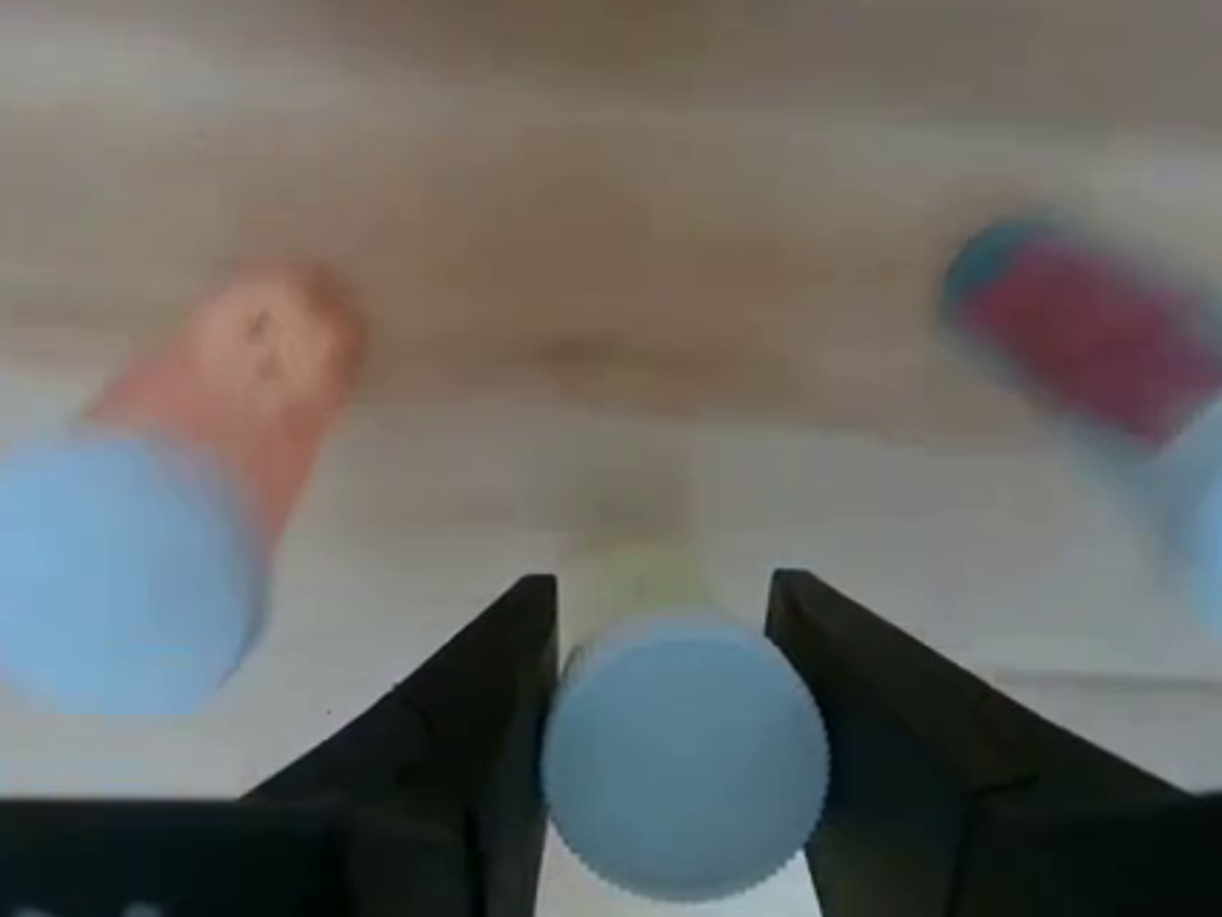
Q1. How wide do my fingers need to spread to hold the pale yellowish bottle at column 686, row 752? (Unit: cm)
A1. Approximately 2.5 centimetres

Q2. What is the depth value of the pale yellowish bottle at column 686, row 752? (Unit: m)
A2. Approximately 0.079 metres

